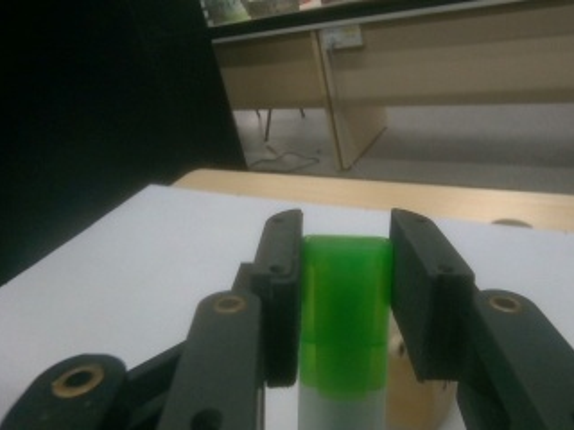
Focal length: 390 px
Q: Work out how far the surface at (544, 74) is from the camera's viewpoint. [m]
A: 1.265 m.
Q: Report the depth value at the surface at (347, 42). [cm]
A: 154.3 cm.
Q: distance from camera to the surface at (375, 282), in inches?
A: 3.6 in.
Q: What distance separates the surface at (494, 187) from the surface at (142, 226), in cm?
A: 143.5 cm.
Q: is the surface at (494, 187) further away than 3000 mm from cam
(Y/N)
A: N.
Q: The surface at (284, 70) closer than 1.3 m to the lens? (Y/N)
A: N.
